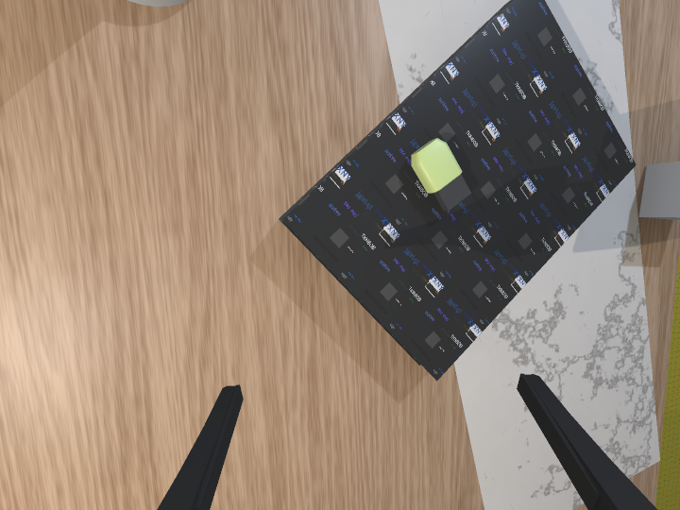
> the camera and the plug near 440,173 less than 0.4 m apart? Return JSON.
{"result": true}
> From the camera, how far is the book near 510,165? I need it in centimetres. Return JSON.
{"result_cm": 25.7}
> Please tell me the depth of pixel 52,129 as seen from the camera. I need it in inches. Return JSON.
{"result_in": 8.1}
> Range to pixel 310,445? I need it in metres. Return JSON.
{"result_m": 0.274}
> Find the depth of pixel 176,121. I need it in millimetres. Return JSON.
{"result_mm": 222}
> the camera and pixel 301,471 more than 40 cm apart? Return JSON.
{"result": false}
